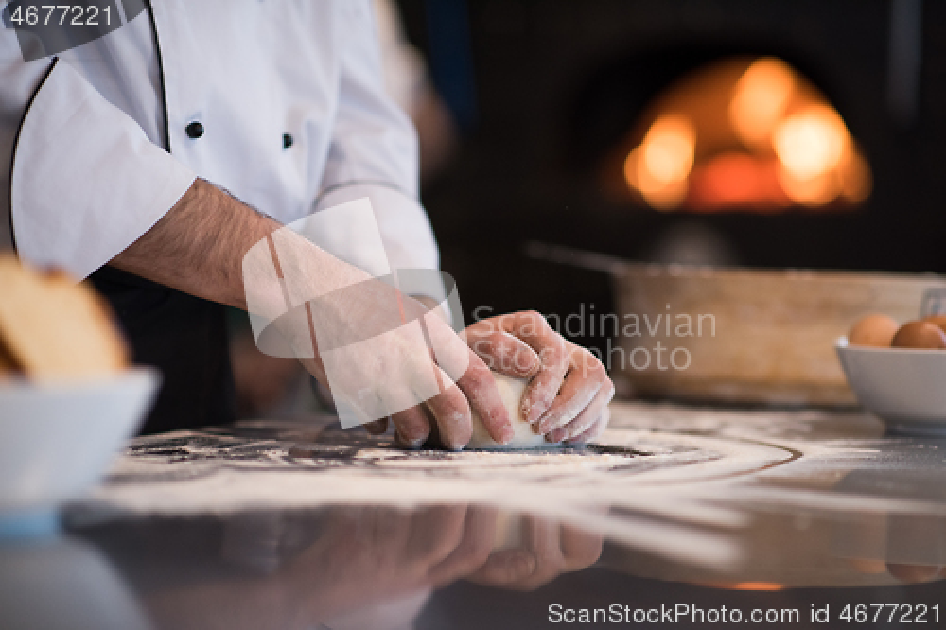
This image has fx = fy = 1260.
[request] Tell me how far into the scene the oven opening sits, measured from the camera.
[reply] about 283 cm
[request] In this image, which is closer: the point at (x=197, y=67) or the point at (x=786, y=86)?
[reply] the point at (x=197, y=67)
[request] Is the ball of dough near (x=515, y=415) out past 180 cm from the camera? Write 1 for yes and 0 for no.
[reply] 0
